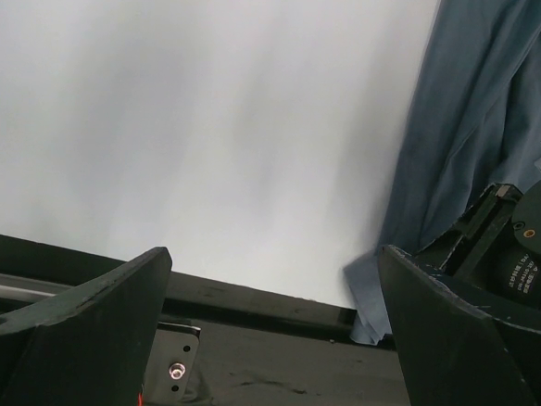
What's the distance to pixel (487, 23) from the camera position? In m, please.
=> 0.326 m, roughly.
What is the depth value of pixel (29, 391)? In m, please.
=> It's about 0.066 m away.
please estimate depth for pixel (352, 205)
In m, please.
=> It's about 0.341 m away.
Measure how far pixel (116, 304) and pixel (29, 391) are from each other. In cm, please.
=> About 3.5 cm apart.
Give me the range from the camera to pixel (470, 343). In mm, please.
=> It's about 79 mm away.
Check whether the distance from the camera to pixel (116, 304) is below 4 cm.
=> No
